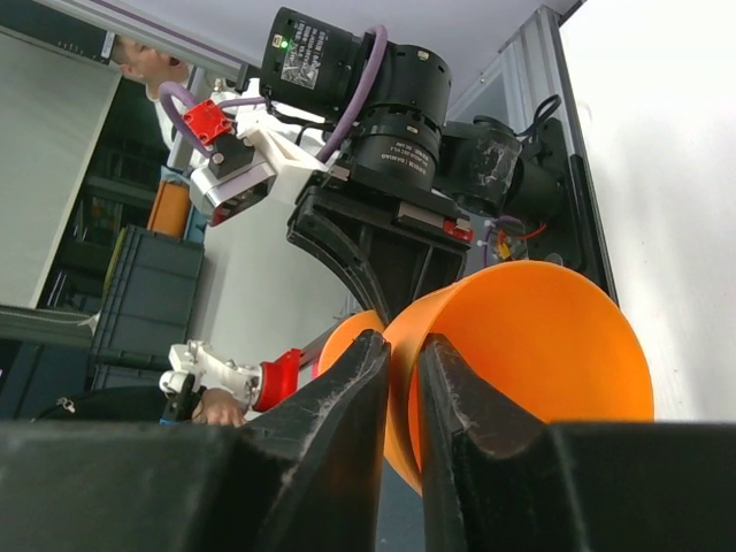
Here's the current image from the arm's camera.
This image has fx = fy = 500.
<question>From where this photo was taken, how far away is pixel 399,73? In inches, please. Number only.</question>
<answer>12.3</answer>
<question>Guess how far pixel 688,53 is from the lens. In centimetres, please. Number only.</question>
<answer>42.1</answer>
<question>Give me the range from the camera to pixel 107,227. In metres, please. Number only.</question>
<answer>2.718</answer>
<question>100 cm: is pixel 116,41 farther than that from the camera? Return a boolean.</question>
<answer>False</answer>
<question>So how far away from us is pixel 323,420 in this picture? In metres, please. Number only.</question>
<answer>0.077</answer>
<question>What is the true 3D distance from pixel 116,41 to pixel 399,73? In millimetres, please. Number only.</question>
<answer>669</answer>
